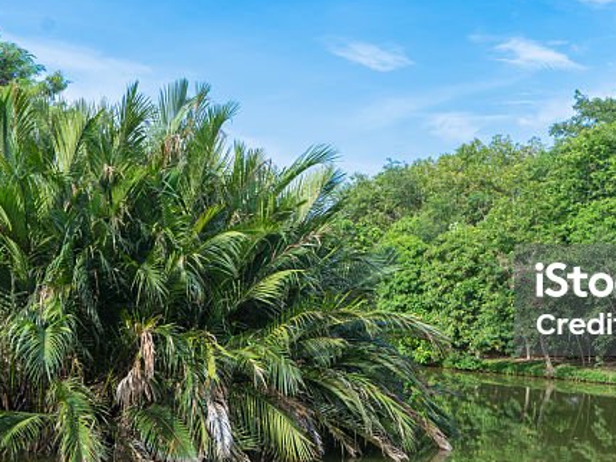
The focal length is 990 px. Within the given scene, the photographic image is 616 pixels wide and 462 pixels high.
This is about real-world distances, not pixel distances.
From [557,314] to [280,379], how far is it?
60.6 ft

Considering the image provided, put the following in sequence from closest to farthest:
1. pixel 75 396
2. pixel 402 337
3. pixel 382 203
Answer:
1. pixel 75 396
2. pixel 402 337
3. pixel 382 203

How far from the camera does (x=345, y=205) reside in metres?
14.0

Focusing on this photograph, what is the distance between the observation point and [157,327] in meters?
11.6

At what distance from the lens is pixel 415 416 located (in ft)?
42.3

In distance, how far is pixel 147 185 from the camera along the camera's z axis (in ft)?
40.2

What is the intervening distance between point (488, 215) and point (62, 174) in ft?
58.8

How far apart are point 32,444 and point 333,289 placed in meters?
4.13

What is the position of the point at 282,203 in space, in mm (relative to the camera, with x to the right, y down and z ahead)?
(-323, -369, 12765)

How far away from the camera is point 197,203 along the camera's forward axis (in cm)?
1271

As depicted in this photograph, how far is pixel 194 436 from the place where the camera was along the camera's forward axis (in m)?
11.4

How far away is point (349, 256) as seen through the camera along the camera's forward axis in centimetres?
1366

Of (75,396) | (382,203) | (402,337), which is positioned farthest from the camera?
(382,203)

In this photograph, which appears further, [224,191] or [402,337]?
[402,337]

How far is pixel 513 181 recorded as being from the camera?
113 feet

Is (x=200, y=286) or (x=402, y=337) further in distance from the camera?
(x=402, y=337)

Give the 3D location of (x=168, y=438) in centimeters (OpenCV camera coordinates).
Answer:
(-151, 226, 1128)

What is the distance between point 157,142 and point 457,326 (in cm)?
1651

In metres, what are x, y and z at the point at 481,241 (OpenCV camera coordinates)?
(4.78, 0.28, 27.11)

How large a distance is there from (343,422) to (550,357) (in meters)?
17.3

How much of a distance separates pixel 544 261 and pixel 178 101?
14.0 metres

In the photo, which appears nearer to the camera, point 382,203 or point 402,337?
point 402,337

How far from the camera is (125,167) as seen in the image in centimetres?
1218
